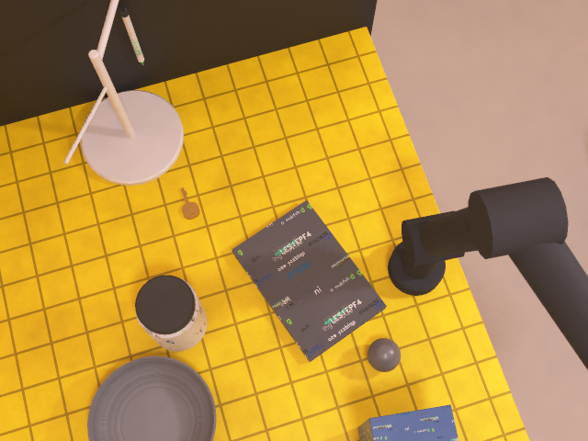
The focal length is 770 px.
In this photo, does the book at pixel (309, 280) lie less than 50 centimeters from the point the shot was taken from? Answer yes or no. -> No.
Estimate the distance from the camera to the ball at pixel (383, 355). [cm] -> The depth is 103.3 centimeters.
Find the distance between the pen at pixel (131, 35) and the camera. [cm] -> The depth is 105.6 centimeters.
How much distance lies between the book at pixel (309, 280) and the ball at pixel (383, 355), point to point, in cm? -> Best guess: 15.2 centimeters.
